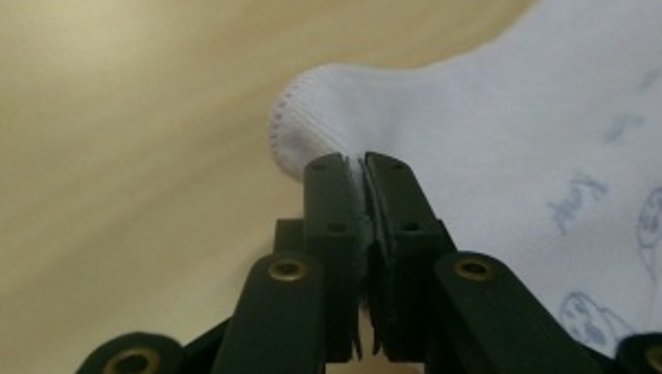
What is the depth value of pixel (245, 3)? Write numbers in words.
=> Twenty-four centimetres
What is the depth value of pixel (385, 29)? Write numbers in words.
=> Twenty-five centimetres
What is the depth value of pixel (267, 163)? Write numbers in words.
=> Nineteen centimetres
